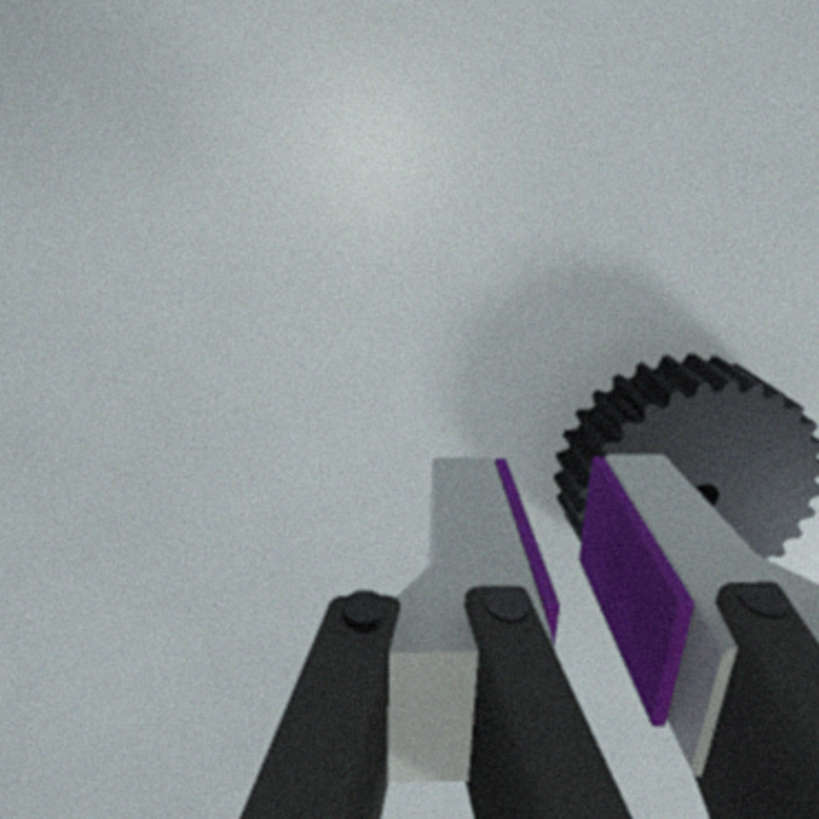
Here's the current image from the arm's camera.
The gear has a depth from the camera of 13 centimetres.
The side of the gripper that the gear is on is the right.
The off-center distance of the spot at pixel [180, 111] from the gripper centerline is 6 centimetres left.
Aligning the TCP with the spot at pixel [65, 333] requires a shift to the left.
Along the tool axis, the spot at pixel [65, 333] sits beyond the tool tip by 4 centimetres.
The spot at pixel [249, 669] lies roughly 10 centimetres from the fingertips.
Ignoring sideways offset, the spot at pixel [180, 111] is ahead of the fingertips along the gripper's axis by 4 centimetres.
In the wrist camera image, the vertical offset of the spot at pixel [180, 111] from the gripper's pointing line is 6 centimetres up.
